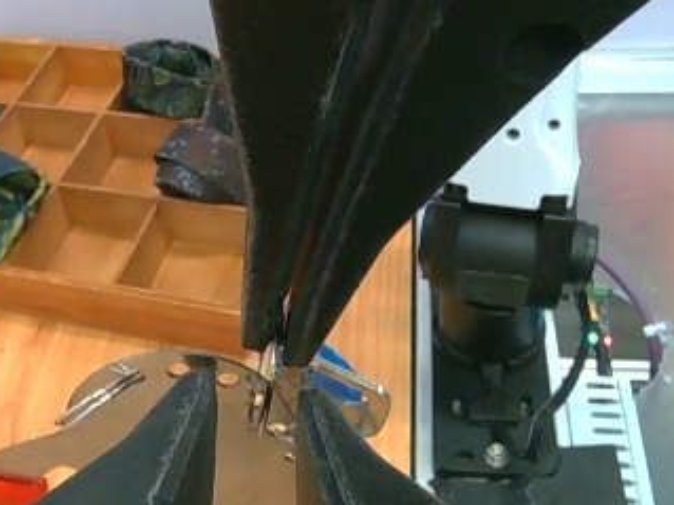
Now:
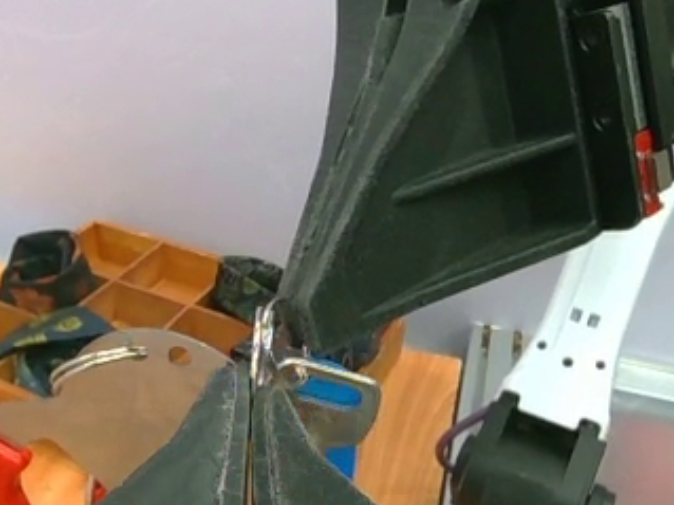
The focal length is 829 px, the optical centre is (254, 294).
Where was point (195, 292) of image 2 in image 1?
[105, 94]
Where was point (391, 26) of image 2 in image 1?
moved
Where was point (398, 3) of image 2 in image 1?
moved
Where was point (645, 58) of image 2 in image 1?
moved
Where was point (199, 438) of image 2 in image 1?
on the gripper
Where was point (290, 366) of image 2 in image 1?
moved
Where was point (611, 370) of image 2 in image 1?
[573, 93]
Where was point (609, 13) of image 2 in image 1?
moved
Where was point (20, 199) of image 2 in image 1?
out of view
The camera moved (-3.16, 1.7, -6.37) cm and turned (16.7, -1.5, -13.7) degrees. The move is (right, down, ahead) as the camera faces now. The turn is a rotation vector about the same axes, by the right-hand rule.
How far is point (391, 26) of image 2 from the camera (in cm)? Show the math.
In image 1: it moved, so can't triangulate
Depth ≈ 18.3 cm
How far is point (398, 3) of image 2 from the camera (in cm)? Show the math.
In image 1: it moved, so can't triangulate
Depth ≈ 18.5 cm
